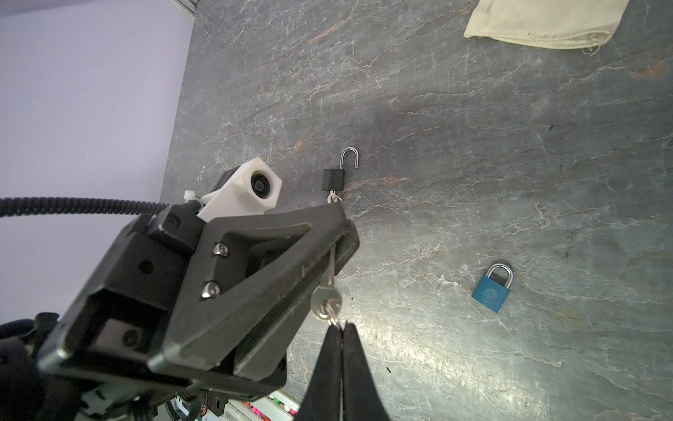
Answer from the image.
What's the camera's distance to point column 445, row 367? (Unit: cm) Just the number.
24.8
Find the distance between point column 444, row 107 and the camera. (Unit: cm) Just the number.
28.2
Camera-to-point column 528, row 162 range? (Unit: cm) Just the number.
23.7
Is point column 495, row 168 less than 10 cm out from the lens?
no
Give an estimate of the distance between point column 429, row 122 and point column 371, row 206. (Unit: cm) Just the number.
11.9
depth of point column 518, row 307
(Unit: cm) Just the number.
22.6
